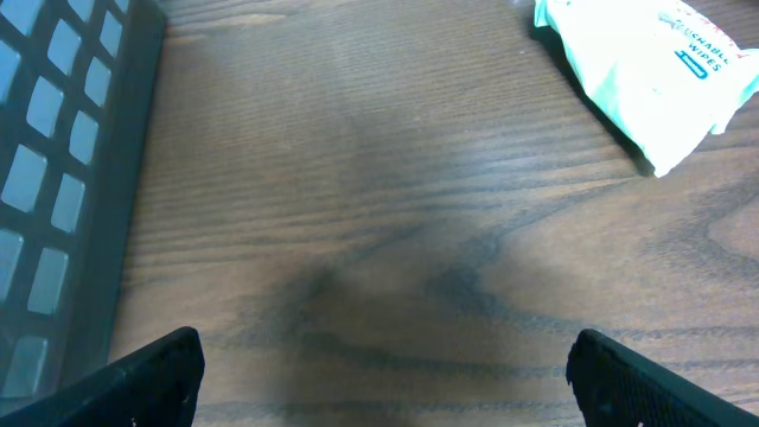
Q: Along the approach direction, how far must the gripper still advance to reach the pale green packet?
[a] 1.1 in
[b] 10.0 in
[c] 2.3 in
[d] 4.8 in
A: d
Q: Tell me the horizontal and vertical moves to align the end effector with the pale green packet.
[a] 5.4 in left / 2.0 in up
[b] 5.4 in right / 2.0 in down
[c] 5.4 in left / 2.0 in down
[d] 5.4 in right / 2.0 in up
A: d
